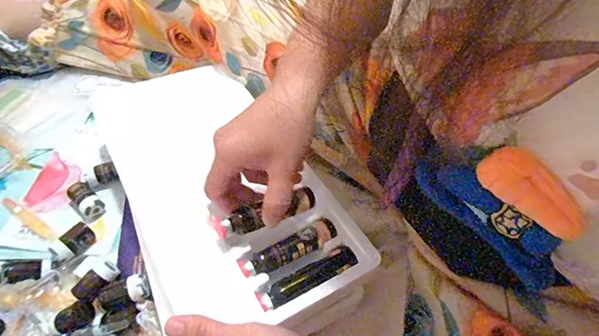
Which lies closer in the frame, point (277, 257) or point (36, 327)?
point (277, 257)

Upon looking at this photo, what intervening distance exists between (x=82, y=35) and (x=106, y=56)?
40 mm

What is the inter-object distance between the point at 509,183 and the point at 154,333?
304 mm

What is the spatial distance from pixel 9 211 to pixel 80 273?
10.8cm

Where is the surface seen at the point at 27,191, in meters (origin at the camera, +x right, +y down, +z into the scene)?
(-0.290, 0.025, 0.410)

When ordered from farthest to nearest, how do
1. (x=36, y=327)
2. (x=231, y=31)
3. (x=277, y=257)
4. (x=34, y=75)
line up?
(x=34, y=75)
(x=231, y=31)
(x=36, y=327)
(x=277, y=257)

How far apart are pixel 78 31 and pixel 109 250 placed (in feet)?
1.022

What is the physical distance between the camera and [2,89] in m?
0.513

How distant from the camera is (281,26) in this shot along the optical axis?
0.418 m

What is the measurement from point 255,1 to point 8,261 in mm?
355

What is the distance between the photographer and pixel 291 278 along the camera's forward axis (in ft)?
0.980

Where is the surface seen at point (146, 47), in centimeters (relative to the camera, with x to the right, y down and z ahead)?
(-19.7, -15.5, 49.5)

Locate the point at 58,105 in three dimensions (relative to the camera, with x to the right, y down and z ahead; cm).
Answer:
(-30.8, -8.1, 49.1)

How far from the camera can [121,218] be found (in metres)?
0.397

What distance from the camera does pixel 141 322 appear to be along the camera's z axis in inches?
12.94

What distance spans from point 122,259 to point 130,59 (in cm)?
27.7

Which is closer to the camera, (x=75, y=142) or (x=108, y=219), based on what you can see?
(x=108, y=219)

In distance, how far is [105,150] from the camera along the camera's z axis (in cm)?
44.9

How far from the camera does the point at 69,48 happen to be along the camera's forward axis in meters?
0.512

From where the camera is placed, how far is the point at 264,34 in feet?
1.377

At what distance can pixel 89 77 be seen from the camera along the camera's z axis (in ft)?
1.696

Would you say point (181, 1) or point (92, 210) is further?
point (181, 1)

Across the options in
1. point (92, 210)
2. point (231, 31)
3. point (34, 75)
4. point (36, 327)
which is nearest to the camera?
point (36, 327)
